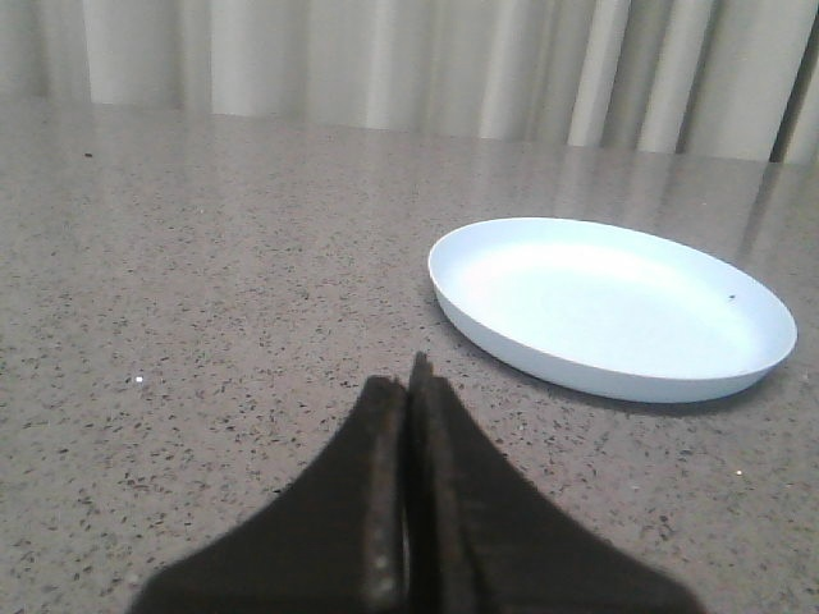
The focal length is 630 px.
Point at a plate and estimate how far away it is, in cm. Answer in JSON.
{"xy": [608, 307], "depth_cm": 35.0}
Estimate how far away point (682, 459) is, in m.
0.238
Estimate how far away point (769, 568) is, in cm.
19.4
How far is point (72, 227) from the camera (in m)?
0.388
